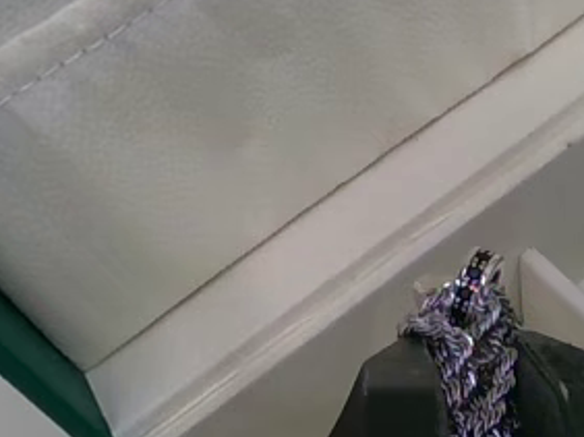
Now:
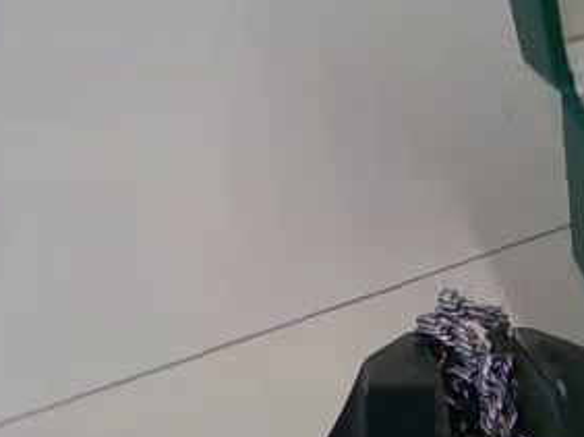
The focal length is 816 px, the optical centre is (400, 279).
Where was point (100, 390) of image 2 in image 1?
out of view
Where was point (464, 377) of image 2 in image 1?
on the gripper
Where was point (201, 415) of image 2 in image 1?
out of view
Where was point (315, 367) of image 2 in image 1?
out of view
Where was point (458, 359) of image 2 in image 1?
on the gripper
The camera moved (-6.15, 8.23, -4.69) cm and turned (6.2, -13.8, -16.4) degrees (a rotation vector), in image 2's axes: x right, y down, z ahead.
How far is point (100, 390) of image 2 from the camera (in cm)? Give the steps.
Same point in image 1: out of view, so can't triangulate
Depth ≈ 24.9 cm
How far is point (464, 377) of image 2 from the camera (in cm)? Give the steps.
Same point in image 1: it moves with the camera, so can't triangulate
Depth ≈ 8.3 cm
